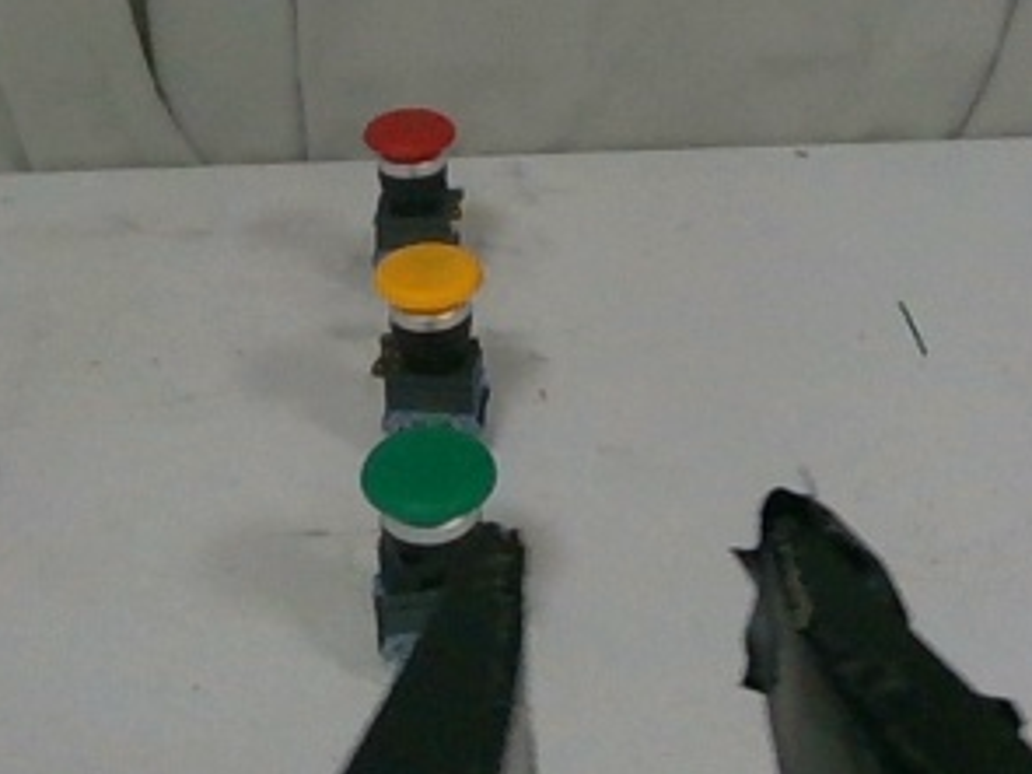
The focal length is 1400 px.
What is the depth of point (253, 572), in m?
0.465
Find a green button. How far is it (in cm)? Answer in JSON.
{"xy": [432, 478], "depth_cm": 38.7}
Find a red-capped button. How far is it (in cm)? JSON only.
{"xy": [407, 138], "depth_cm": 57.1}
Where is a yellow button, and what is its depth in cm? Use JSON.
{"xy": [432, 278], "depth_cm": 47.8}
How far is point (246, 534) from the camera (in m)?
0.481
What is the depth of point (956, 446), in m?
0.510
